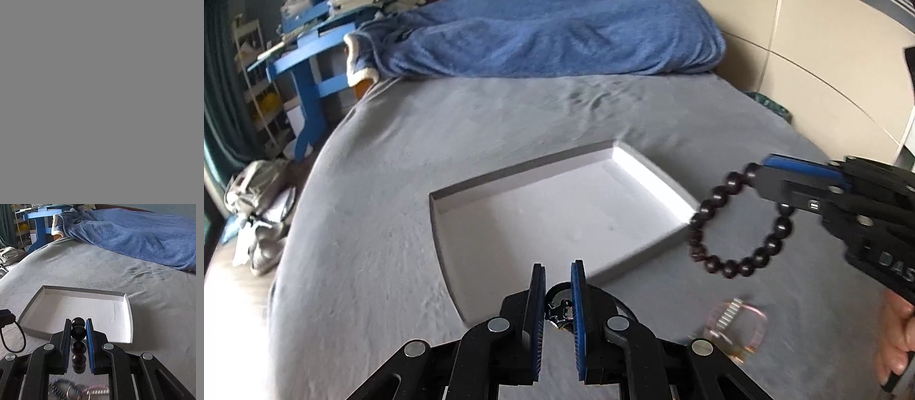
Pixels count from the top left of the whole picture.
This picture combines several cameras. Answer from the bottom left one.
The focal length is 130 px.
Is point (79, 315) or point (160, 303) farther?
point (160, 303)

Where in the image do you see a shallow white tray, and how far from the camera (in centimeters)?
[129, 314], 34.6 centimeters

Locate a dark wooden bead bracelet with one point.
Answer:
(79, 332)

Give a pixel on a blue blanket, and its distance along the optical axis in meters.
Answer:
(150, 238), 0.757 meters

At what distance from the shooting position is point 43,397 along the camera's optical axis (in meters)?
0.038

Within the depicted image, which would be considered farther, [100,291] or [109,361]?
[100,291]

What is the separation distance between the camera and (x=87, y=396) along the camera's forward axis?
203 mm

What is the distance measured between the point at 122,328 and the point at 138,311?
3.81 inches

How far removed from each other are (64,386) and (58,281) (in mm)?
406

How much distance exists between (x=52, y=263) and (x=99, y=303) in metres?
0.383

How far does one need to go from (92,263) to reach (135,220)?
2.069 ft

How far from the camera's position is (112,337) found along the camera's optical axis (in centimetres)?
31.9

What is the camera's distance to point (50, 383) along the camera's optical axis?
8.36 inches

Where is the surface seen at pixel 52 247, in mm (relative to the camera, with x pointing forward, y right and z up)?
(721, -288, 354)

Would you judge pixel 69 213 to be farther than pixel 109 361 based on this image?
Yes

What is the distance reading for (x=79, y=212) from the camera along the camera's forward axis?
1.023 metres

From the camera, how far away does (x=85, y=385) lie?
0.222m

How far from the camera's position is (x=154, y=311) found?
0.408 metres

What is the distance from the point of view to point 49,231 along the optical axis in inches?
62.87

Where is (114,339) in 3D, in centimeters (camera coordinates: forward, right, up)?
(31.7, 4.7, -9.7)
